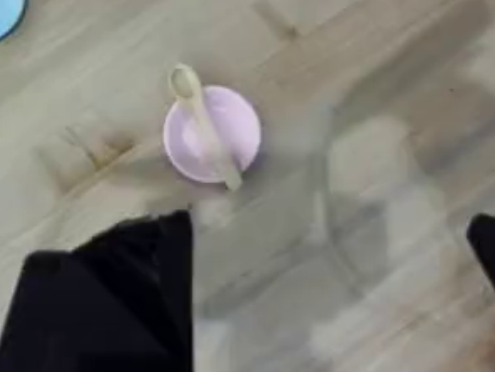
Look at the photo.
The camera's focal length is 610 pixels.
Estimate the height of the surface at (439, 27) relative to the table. 0.0 cm.
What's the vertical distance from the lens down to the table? 50.2 cm.
